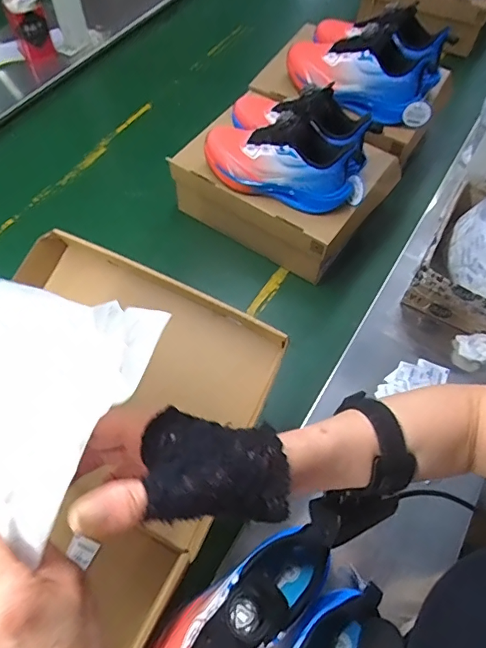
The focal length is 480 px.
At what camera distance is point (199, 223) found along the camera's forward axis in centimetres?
86.9

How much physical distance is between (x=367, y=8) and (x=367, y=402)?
1159 mm

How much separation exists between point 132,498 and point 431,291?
1.919 ft

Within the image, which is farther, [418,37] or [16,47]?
[16,47]

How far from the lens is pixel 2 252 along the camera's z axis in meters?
0.837

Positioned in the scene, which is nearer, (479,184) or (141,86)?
(479,184)

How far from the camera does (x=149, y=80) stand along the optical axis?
136.8 centimetres

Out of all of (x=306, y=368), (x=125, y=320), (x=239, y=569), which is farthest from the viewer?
(x=306, y=368)

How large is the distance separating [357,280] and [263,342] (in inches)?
13.81

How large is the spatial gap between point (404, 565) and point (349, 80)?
29.56 inches

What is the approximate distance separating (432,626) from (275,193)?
0.591 meters

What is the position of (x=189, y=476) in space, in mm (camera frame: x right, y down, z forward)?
(-29, 82, 259)

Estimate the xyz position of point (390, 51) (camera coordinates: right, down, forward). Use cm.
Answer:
(24.6, -45.6, 79.5)

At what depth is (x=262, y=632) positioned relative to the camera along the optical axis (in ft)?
1.444

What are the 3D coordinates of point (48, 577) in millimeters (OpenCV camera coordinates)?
(-107, 140, 265)

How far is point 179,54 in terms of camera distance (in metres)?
1.365

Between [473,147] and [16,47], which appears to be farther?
[16,47]

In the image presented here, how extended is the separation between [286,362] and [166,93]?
688 millimetres

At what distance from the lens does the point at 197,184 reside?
30.58 inches

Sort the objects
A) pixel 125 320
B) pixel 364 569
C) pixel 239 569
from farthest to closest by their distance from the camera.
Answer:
pixel 364 569 → pixel 239 569 → pixel 125 320

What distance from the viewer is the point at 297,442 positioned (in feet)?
0.981

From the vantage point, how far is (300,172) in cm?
67.8

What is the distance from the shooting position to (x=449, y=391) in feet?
1.183
